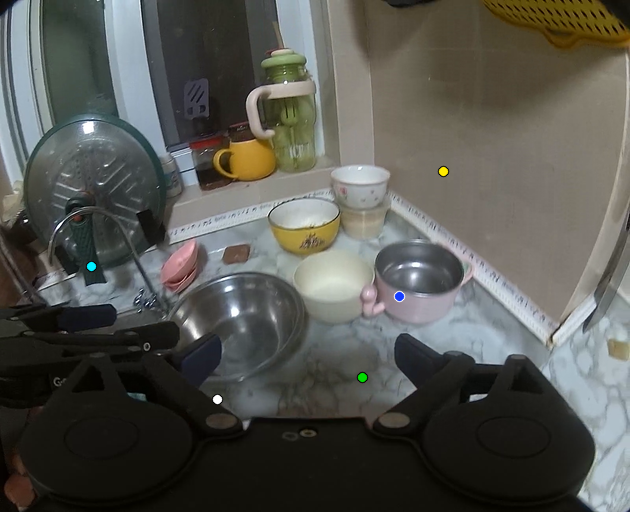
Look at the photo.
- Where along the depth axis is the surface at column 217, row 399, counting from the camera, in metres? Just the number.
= 0.322
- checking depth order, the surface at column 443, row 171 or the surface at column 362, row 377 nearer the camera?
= surface at column 362, row 377
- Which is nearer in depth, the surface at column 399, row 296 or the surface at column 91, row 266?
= surface at column 399, row 296
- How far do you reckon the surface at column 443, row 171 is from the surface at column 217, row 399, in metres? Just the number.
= 0.452
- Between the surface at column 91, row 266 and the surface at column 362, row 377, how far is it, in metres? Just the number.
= 0.467
